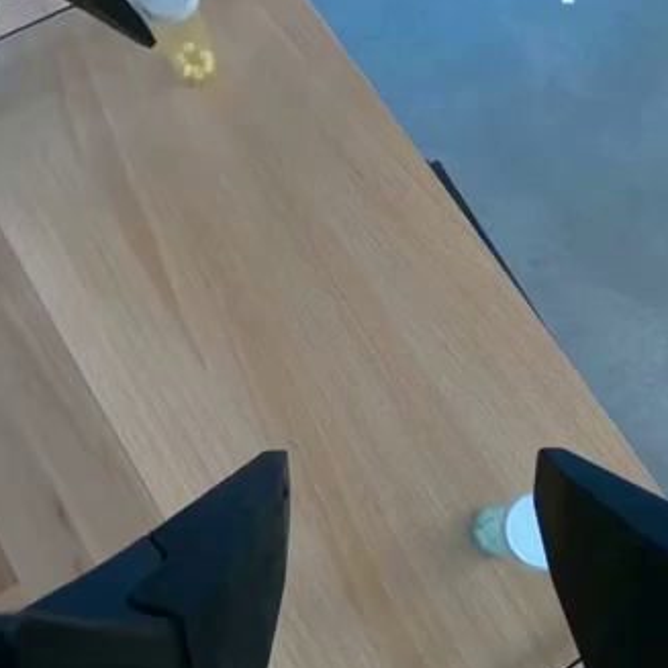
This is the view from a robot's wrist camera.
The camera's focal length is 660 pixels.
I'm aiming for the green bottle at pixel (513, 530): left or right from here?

right

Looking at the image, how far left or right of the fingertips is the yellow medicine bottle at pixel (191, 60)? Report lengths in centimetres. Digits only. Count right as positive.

-9.9

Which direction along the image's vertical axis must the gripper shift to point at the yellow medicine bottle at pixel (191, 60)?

up

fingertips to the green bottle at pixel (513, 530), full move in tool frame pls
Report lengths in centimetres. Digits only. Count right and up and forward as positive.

(4.3, -8.2, 10.2)

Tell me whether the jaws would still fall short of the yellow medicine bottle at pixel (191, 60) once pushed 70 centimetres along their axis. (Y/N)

N

